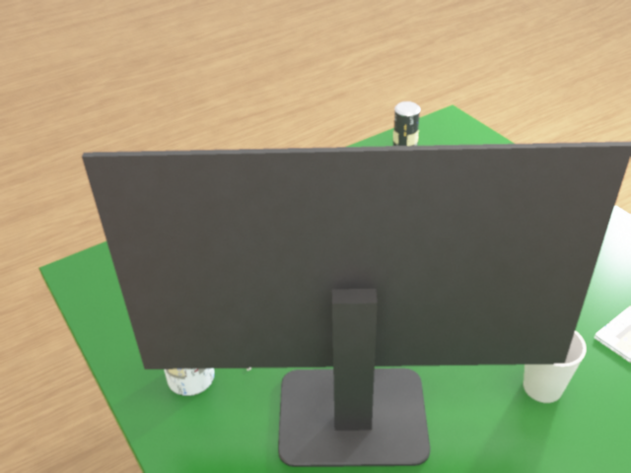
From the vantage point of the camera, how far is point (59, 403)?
6.619 feet

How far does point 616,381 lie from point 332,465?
0.468 meters

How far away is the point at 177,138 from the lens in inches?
119.99

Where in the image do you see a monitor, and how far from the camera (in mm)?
[356, 271], 866 mm

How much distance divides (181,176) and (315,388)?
0.468 m

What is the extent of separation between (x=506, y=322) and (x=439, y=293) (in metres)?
0.108

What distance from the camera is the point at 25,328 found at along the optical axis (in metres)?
2.239

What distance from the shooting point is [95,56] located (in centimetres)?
365.6

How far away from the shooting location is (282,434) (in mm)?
1040

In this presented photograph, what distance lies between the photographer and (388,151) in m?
0.750

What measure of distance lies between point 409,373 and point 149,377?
41.6 cm

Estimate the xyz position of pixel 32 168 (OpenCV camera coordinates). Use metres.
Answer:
(-1.164, -0.277, 2.905)

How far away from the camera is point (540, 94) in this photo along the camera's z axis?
10.640 feet

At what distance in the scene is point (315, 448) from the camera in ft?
3.346

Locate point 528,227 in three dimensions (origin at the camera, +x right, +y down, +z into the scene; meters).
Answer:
(0.247, -0.011, 0.817)

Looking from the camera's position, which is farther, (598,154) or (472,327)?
(472,327)

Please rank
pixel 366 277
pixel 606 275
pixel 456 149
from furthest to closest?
pixel 606 275 > pixel 366 277 > pixel 456 149
